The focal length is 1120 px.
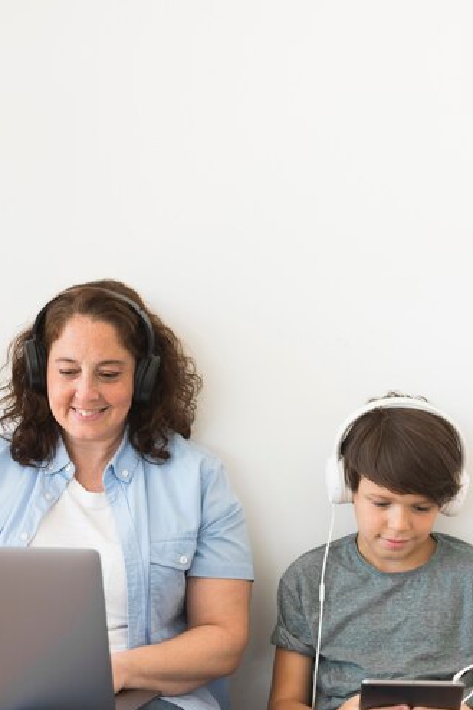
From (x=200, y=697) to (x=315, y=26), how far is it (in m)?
1.11

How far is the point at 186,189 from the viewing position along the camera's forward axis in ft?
6.34

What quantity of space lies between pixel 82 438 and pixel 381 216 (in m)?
0.62

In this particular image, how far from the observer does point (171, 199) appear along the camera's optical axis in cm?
193

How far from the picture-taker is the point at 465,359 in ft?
6.28

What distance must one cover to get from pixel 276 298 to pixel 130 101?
424 millimetres

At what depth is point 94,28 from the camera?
1.92m

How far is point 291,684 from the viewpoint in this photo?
1791mm

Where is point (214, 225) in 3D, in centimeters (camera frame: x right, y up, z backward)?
(-4, 22, -193)

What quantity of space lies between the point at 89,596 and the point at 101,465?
48 cm

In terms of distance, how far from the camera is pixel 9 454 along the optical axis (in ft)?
6.16

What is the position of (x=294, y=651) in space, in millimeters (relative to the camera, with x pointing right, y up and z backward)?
(92, -474, -1808)

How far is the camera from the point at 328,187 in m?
1.91

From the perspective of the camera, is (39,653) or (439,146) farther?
(439,146)

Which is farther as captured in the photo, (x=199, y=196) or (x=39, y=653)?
(x=199, y=196)

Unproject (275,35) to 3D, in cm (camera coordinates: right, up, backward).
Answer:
(7, 54, -190)

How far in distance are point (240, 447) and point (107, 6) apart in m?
0.80

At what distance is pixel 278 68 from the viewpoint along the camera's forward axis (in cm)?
190

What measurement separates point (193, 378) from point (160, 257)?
22 centimetres

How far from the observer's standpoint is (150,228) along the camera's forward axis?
6.37ft
